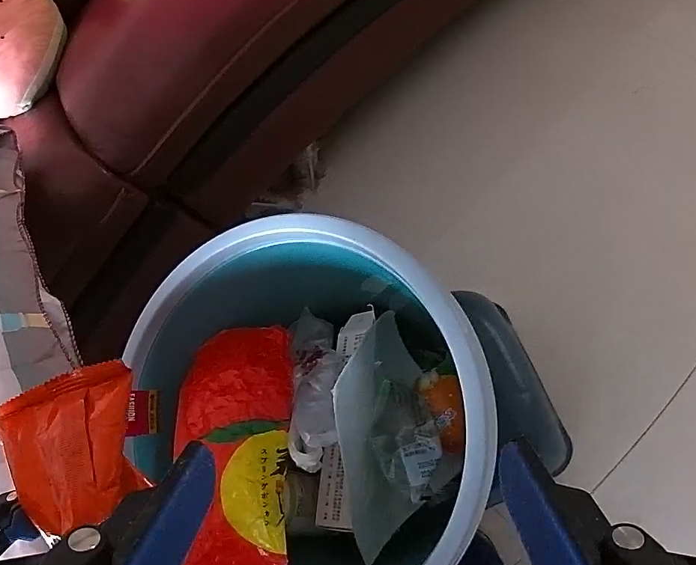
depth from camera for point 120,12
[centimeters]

about 53 centimeters

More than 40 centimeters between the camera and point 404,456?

no

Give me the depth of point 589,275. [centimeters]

about 58 centimeters

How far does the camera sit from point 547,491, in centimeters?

about 8 centimeters

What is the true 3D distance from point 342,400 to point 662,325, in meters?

about 0.52 meters

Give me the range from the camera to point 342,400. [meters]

about 0.23 meters

